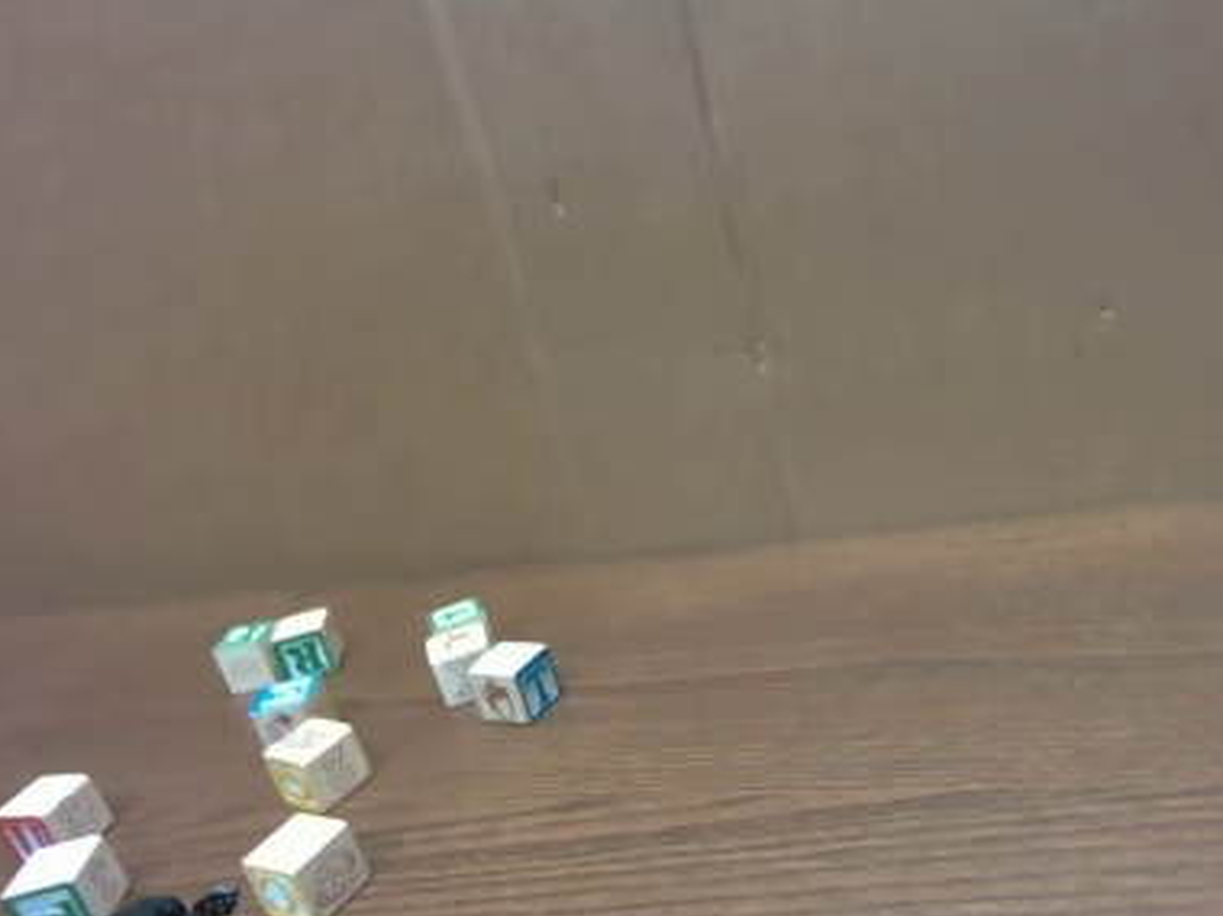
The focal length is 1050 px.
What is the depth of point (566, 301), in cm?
62.4
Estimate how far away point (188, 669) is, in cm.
67.4
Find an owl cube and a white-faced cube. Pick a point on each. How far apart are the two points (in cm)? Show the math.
Owl cube: pixel (308, 869), depth ≈ 40.1 cm
White-faced cube: pixel (66, 888), depth ≈ 42.1 cm
Gap across the image ≈ 10.9 cm
Depth gap = 42.1 - 40.1 = 2.0 cm
Total distance = sqrt(gap across the image^2 + depth gap^2) = sqrt(10.9^2 + 2.0^2) = 11.1 cm
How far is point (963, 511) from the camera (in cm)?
62.2
